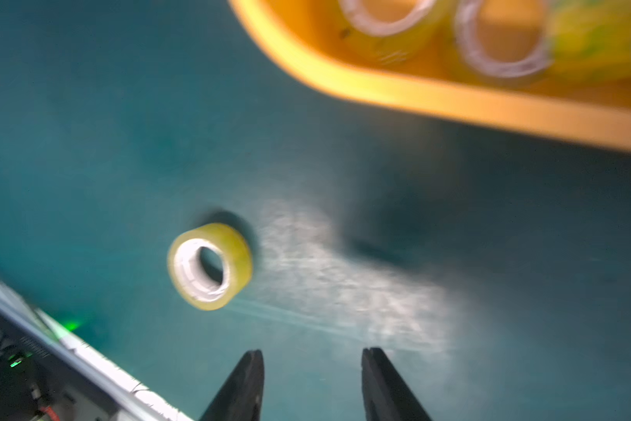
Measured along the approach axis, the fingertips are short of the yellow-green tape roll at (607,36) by 4 cm.
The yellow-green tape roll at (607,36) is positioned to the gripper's right.
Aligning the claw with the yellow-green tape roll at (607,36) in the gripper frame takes 9 cm right and 10 cm up.
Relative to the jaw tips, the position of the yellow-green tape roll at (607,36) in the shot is higher.
